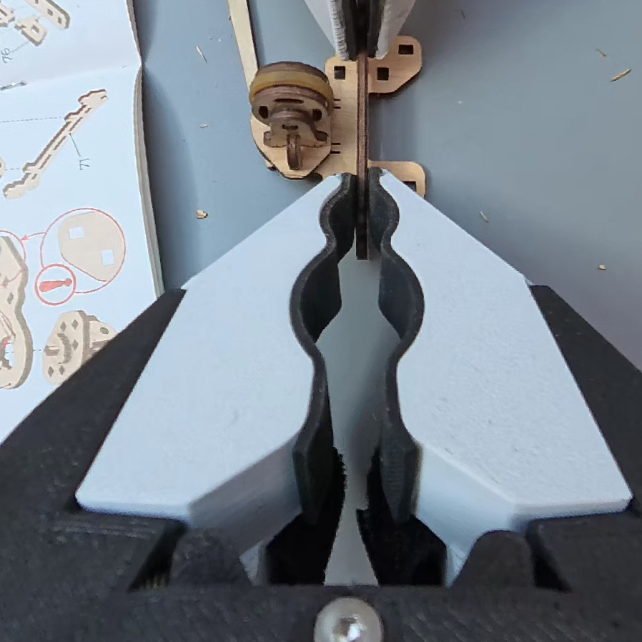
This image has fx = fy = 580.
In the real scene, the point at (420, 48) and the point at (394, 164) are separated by 38 mm, point to point.
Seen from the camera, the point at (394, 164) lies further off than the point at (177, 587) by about 94 mm.
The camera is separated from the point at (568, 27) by 153 mm.
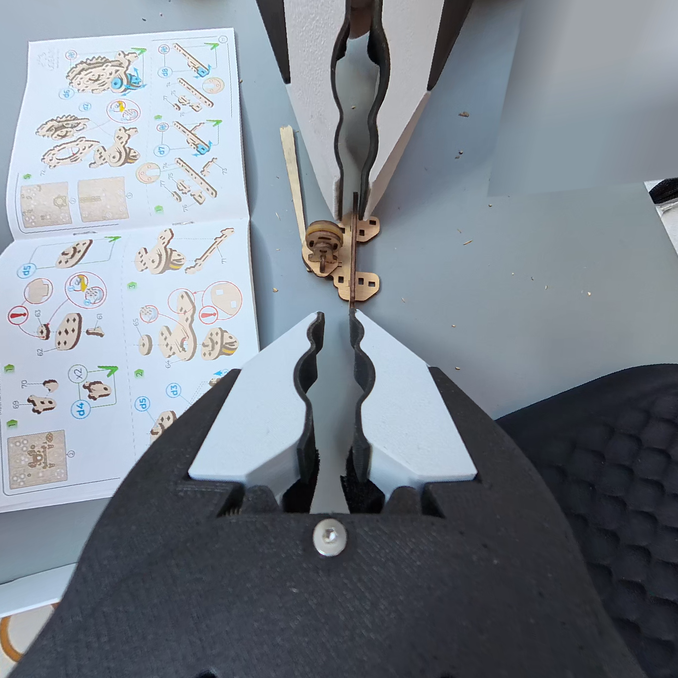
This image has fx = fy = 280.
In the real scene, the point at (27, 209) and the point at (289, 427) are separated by 225 mm, point to point.
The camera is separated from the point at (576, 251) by 185 mm.
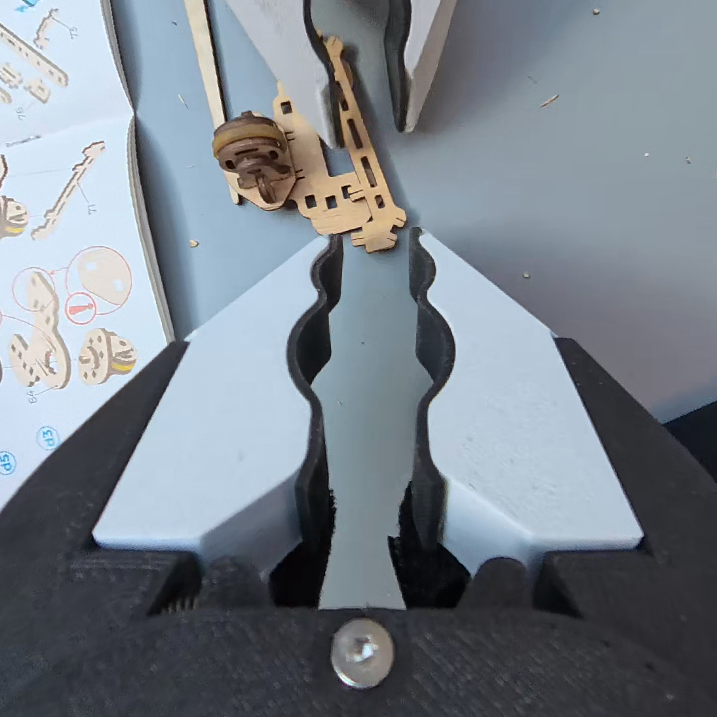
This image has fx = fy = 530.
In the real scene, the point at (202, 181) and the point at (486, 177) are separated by 96 mm, point to point.
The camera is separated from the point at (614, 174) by 157 mm.
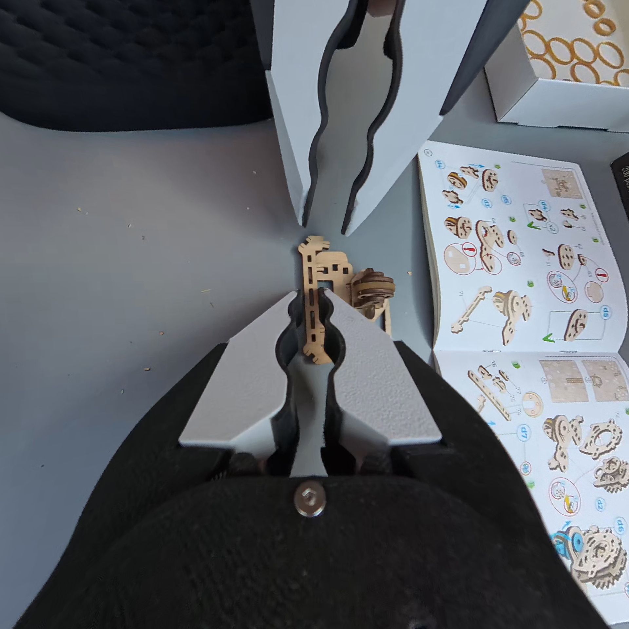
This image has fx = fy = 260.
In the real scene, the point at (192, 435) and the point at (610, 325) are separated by 261 mm, point to point.
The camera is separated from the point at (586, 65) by 239 mm.
